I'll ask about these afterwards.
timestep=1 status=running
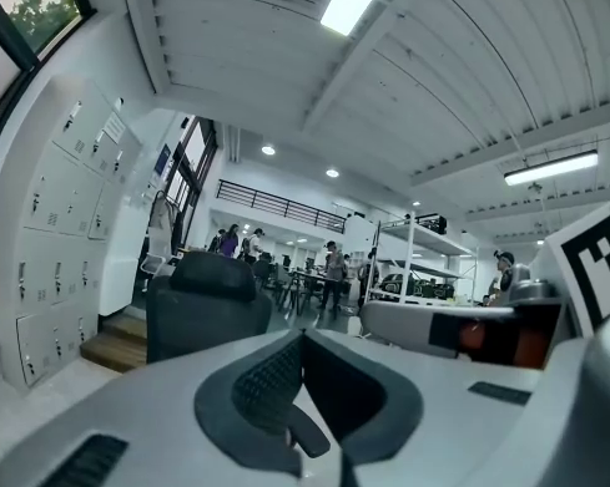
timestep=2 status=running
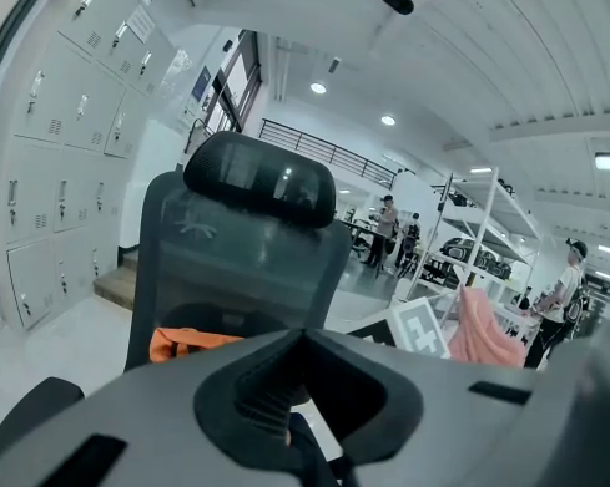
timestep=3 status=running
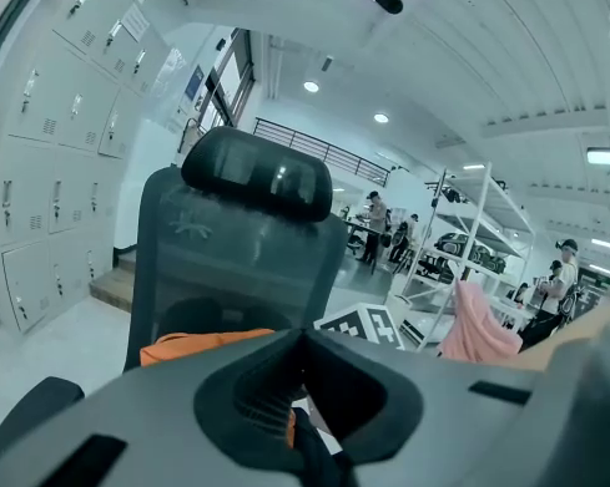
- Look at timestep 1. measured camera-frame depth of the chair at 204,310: 69 centimeters.
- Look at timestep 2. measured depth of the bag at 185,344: 26 centimeters.
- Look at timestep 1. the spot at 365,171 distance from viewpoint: 255 centimeters.
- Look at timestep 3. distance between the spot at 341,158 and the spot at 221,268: 511 centimeters.
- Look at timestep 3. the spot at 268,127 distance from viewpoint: 458 centimeters.
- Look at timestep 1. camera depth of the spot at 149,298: 59 centimeters.
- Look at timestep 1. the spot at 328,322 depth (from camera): 305 centimeters.
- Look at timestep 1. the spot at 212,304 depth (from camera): 71 centimeters.
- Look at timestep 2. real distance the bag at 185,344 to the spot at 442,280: 543 centimeters.
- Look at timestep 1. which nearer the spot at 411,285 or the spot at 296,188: The spot at 411,285.
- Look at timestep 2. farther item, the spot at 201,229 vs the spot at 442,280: The spot at 442,280.
